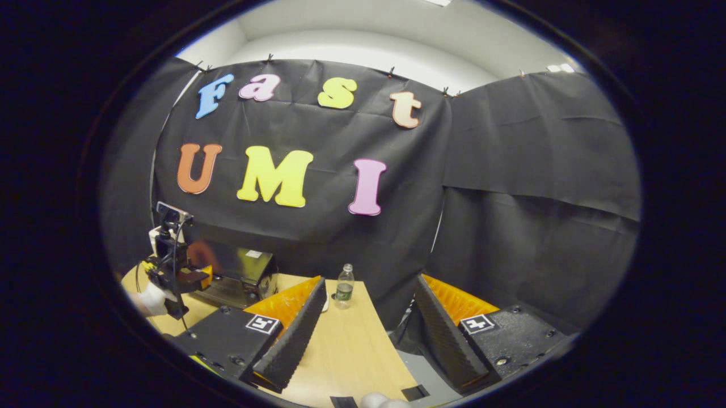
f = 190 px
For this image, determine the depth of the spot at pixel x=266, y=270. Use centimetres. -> 50.3 centimetres
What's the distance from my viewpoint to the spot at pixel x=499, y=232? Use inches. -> 23.3 inches
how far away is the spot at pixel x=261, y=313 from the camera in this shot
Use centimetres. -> 7.8 centimetres
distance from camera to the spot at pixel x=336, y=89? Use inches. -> 32.8 inches
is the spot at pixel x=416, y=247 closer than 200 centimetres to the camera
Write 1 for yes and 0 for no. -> 1
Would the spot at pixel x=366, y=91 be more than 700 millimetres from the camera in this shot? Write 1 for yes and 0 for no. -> 1
